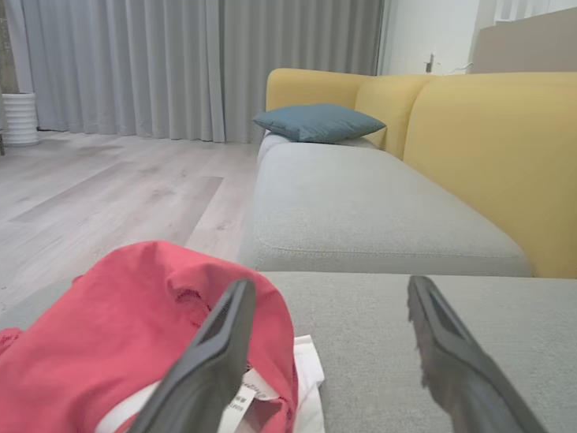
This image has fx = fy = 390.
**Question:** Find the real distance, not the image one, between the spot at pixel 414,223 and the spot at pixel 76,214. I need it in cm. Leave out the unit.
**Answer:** 149.3

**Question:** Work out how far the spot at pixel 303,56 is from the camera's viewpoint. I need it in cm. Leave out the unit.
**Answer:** 359.0

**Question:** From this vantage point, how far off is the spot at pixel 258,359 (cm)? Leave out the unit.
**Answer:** 23.4

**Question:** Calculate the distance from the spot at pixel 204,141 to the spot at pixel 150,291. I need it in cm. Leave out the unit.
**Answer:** 366.0

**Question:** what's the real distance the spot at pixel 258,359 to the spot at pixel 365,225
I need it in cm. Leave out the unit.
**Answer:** 51.5

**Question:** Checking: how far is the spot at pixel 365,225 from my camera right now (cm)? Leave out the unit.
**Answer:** 71.8

